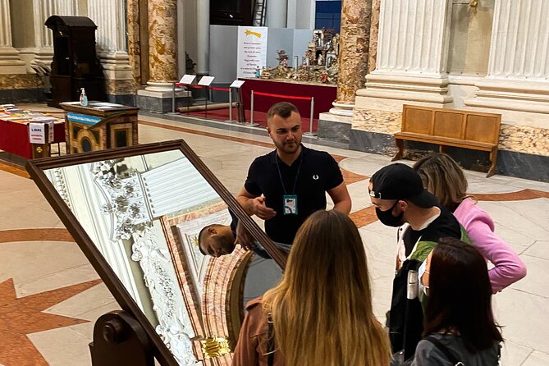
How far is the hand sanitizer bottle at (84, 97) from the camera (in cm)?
905.1
